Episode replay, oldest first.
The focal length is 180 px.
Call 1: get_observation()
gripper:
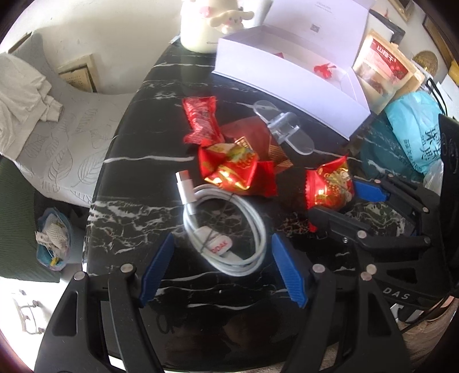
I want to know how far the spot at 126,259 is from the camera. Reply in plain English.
10.7 cm.
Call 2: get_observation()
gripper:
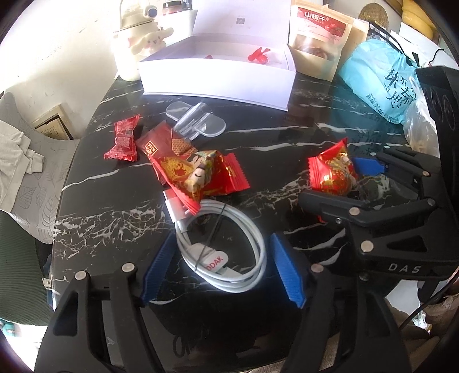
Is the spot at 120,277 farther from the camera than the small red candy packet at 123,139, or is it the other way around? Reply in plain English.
It's the small red candy packet at 123,139.
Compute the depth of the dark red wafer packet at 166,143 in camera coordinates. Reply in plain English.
Estimated at 14.3 cm.
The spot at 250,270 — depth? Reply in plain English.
About 10.8 cm from the camera.
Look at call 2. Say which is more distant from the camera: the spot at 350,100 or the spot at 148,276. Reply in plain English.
The spot at 350,100 sits farther back.
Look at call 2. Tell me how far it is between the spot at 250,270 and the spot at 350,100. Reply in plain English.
Around 35.2 cm.
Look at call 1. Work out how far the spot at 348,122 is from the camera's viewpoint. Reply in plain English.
17.6 cm or so.
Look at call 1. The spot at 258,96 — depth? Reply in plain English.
The camera is 20.2 cm from the spot at 258,96.
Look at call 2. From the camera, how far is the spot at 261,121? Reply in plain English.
Around 19.0 cm.
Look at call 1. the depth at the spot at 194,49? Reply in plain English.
Estimated at 22.9 cm.
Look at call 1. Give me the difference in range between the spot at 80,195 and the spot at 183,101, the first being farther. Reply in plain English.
I'd say 21.0 cm.
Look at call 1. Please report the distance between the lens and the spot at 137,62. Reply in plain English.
Approximately 50.2 cm.
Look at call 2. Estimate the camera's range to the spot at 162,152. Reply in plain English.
14.2 cm from the camera.
